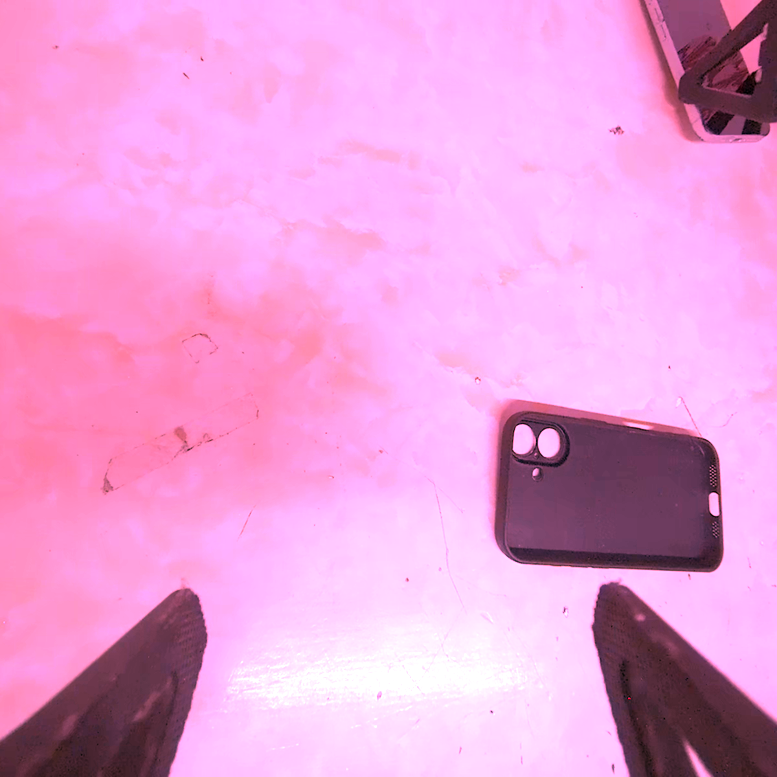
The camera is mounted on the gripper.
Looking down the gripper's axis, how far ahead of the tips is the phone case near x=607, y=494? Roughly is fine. 13 centimeters
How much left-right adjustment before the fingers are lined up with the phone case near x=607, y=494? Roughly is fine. 12 centimeters to the right
